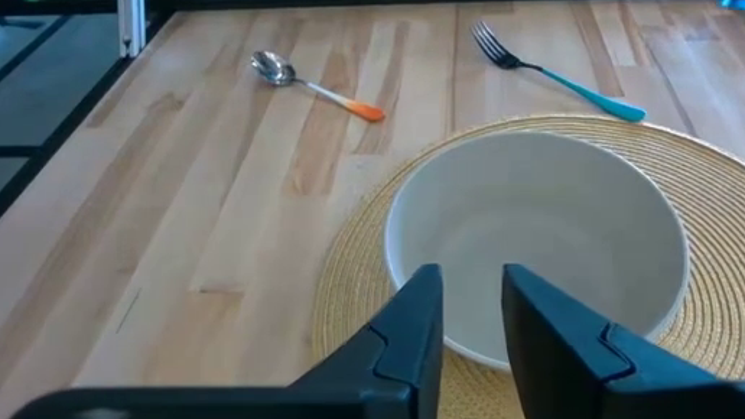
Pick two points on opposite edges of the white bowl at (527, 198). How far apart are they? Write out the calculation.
True size ≈ 16.5 cm
Edge pixels: (390, 274), (676, 215)
Size in the image = √((676 − 390)² + (274 − 215)²) = 292 px
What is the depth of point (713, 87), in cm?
45.4
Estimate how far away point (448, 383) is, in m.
0.28
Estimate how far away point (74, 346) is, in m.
0.30
